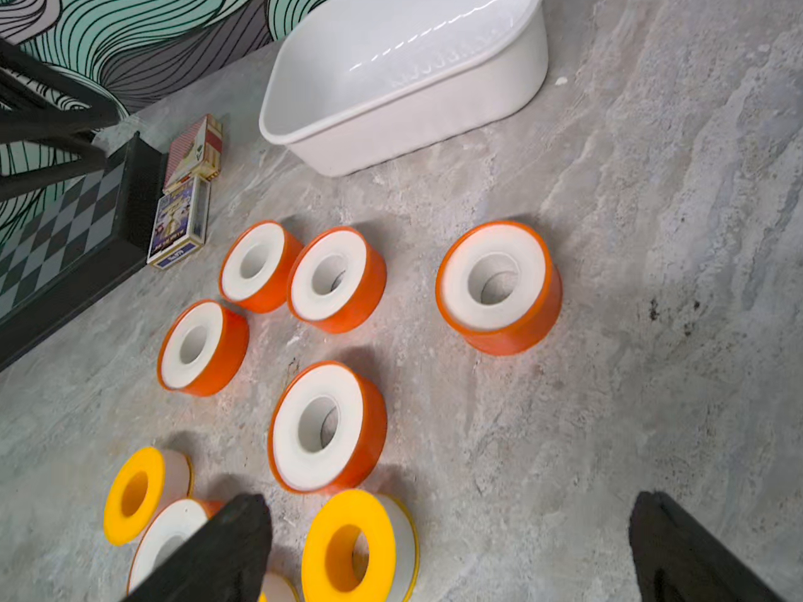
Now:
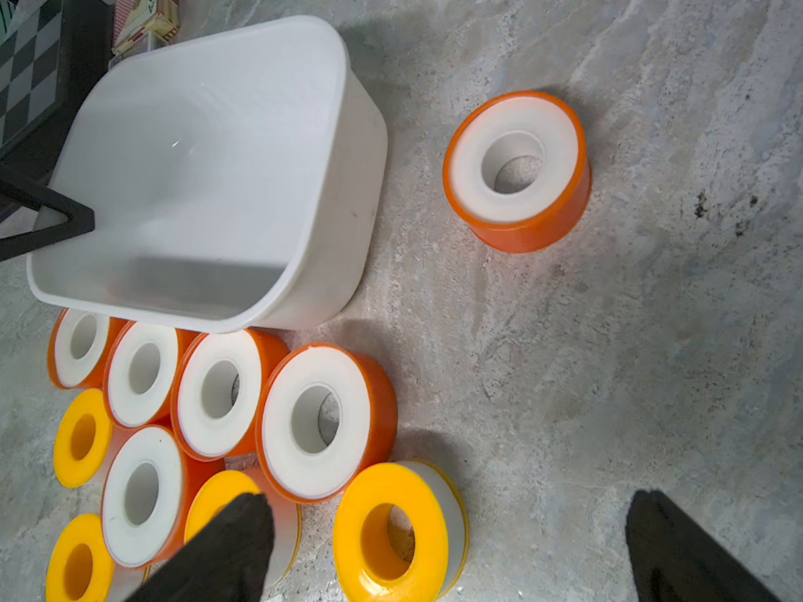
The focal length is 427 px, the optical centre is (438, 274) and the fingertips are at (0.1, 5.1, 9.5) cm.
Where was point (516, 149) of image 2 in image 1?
[496, 266]
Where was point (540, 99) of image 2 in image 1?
[513, 226]
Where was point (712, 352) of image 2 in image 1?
[675, 441]
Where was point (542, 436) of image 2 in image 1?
[530, 529]
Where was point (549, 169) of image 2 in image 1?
[524, 282]
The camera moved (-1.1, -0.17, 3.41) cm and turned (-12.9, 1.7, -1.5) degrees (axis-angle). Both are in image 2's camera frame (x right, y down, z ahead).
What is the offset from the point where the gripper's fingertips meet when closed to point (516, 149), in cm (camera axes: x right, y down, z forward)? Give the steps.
Same point in image 1: (496, 266)
Lens distortion: small
Without the rotation = (496, 266) rotated by (12.9, -1.7, 1.5) degrees = (486, 169)
Parallax in x = 486 - 516 = -30 px
Pixels from centre = 486 - 438 = 48 px
Depth = (focal length * move right - pixels from centre * move ahead) / parallax = (427 * (-1.1) - 48 * 3.41) / (-30) = (-469.7 - 163.68) / (-30) = -633.38 / (-30) = 21.1 cm
Right of the camera ~ 3.8 cm
Down from the camera ~ -5.8 cm
Offset = (right, down, depth) - fingertips = (3.8, -5.8, 21.1) - (0.1, 5.1, 9.5) = (3.7, -10.9, 11.6) cm
Is that point where the fingertips would close? no
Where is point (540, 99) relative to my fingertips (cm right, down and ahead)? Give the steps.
Same point in image 1: (513, 226)
Lens distortion: small
Without the rotation = (513, 226) rotated by (12.9, -1.7, 1.5) degrees = (506, 127)
Parallax in x = 506 - 540 = -34 px
Pixels from centre = 506 - 438 = 68 px
Depth = (focal length * move right - pixels from centre * move ahead) / parallax = (427 * (-1.1) - 68 * 3.41) / (-34) = (-469.7 - 231.88) / (-34) = -701.58 / (-34) = 20.6 cm
Right of the camera ~ 4.9 cm
Down from the camera ~ -7.9 cm
Offset = (right, down, depth) - fingertips = (4.9, -7.9, 20.6) - (0.1, 5.1, 9.5) = (4.8, -13.0, 11.1) cm
Is that point where the fingertips would close? no
